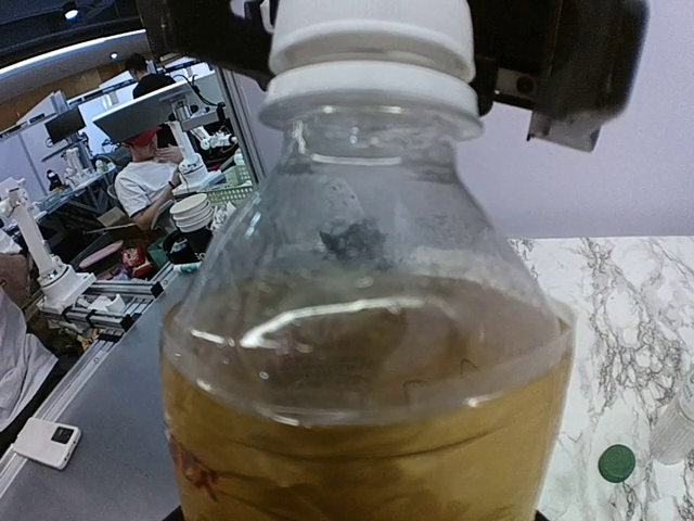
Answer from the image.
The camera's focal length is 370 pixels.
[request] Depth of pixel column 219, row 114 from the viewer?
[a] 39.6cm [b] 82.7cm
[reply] [b] 82.7cm
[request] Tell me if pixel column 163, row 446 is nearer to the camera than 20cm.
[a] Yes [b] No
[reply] [b] No
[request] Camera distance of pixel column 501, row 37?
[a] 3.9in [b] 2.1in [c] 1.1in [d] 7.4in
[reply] [a] 3.9in
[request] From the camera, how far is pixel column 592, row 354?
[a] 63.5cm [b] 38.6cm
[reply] [b] 38.6cm
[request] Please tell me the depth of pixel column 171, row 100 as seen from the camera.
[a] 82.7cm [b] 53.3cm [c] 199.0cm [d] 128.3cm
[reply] [a] 82.7cm
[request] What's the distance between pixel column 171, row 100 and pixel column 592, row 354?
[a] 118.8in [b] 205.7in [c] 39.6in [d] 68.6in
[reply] [c] 39.6in
